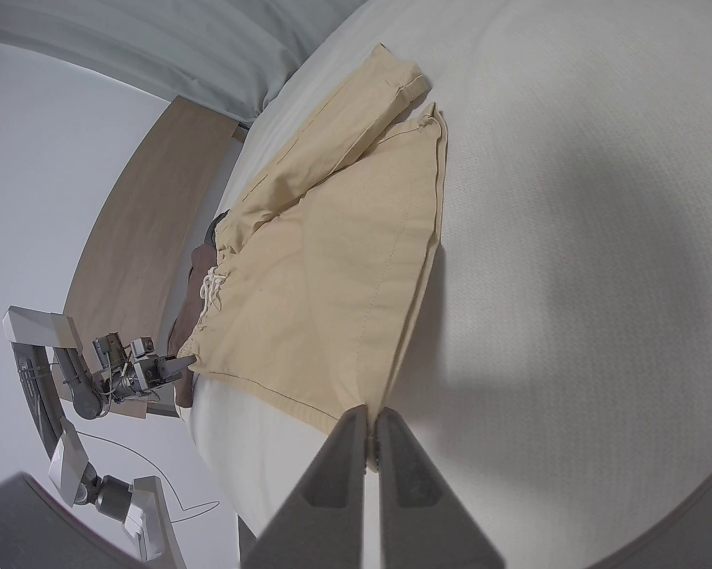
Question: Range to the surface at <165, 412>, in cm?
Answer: 78.1 cm

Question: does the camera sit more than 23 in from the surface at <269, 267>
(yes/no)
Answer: No

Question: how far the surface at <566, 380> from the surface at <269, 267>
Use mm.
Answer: 276 mm

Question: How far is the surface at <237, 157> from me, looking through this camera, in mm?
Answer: 1183 mm

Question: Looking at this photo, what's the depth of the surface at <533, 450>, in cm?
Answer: 7.6 cm

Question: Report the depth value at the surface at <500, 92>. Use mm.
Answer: 127 mm

